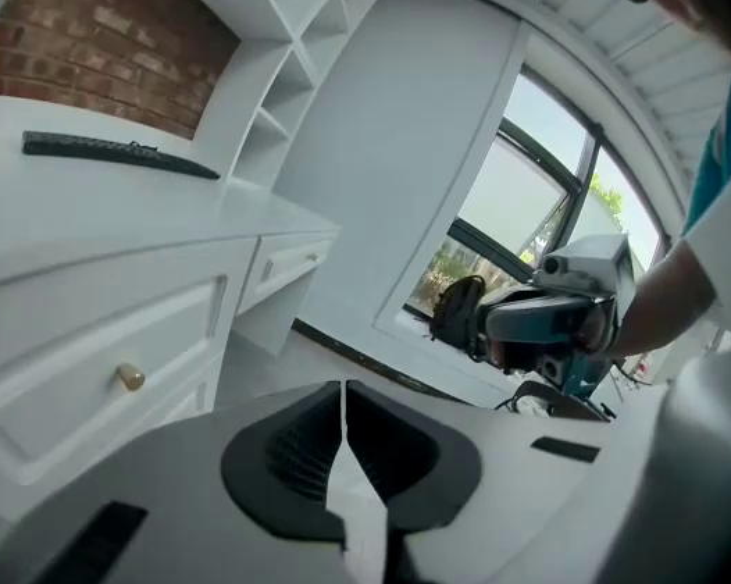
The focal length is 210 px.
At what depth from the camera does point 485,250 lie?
1396mm

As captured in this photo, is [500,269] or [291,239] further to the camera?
[500,269]

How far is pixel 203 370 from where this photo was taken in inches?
9.74

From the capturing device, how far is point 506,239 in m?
1.484

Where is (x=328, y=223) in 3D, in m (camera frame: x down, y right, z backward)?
(-0.264, -0.138, -0.765)

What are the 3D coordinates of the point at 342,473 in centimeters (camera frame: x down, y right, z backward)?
(85.0, -8.5, -80.9)

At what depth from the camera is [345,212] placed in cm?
108.3

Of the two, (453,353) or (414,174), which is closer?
(414,174)

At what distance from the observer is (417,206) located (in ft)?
3.498

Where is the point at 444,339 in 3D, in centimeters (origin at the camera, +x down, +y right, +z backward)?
(31.8, 52.1, -135.3)

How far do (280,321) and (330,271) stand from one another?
40.4cm

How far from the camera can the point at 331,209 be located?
1.080m

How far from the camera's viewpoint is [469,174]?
3.296ft

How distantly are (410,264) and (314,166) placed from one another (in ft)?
2.500

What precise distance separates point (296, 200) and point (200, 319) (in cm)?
104.9

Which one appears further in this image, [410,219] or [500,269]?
[500,269]

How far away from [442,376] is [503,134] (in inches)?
69.13

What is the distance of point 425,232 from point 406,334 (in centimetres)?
61.1

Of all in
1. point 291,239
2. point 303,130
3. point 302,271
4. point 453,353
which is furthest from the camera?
point 453,353

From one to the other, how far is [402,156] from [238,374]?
134.7cm

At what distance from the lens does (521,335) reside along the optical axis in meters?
0.138

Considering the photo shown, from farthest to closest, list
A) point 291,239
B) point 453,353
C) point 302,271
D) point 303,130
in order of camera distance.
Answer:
1. point 453,353
2. point 303,130
3. point 302,271
4. point 291,239

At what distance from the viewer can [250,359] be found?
91.8 centimetres
